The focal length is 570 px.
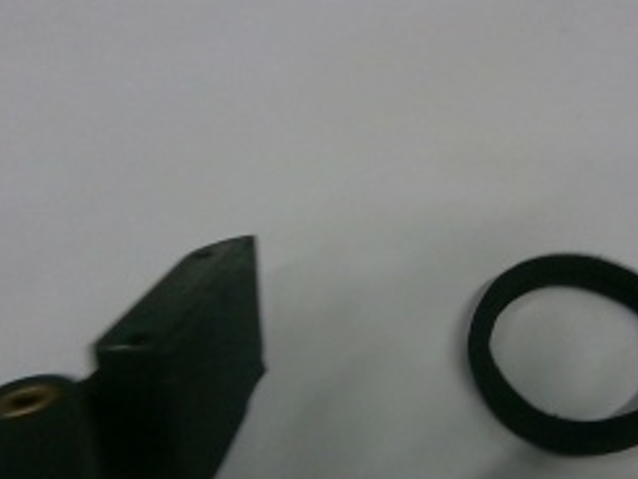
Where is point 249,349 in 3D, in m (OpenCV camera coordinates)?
(-0.011, 0.018, 0.094)

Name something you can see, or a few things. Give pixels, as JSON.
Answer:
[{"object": "small black ring", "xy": [568, 354]}]

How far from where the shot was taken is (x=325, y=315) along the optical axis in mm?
129

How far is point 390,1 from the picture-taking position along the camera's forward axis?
199mm

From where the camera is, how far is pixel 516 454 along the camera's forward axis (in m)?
0.107

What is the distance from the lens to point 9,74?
186 millimetres

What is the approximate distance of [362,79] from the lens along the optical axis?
0.576ft

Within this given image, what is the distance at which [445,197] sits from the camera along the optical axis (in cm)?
14.7

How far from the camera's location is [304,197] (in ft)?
0.491

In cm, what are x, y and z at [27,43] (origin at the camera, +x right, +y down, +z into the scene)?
(-9.0, -6.1, 19.5)

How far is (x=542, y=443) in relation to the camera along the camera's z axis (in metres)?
0.106

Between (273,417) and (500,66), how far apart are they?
0.128m

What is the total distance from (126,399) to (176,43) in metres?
0.147

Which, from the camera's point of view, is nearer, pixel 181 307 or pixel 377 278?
pixel 181 307

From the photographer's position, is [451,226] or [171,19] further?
[171,19]

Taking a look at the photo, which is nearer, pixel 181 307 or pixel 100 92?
pixel 181 307

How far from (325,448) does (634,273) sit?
0.080 meters

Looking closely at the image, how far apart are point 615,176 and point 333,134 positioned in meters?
0.080
